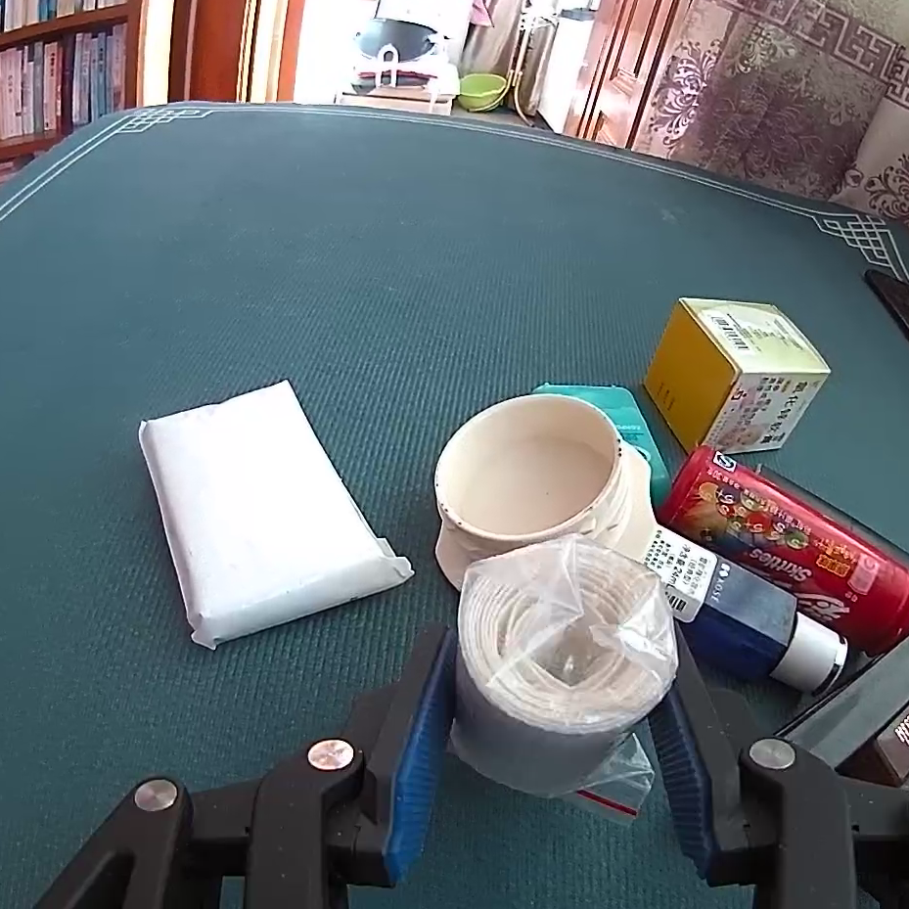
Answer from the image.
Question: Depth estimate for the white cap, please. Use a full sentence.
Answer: Seen from the camera, the white cap lies at a depth of 6.1 inches.

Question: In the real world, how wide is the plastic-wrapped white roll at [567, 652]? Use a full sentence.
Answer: To grasp the plastic-wrapped white roll at [567, 652], the gripper must open about 1.4 inches.

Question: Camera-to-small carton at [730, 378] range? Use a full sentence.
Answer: The distance between the lens and the small carton at [730, 378] is 7.7 inches.

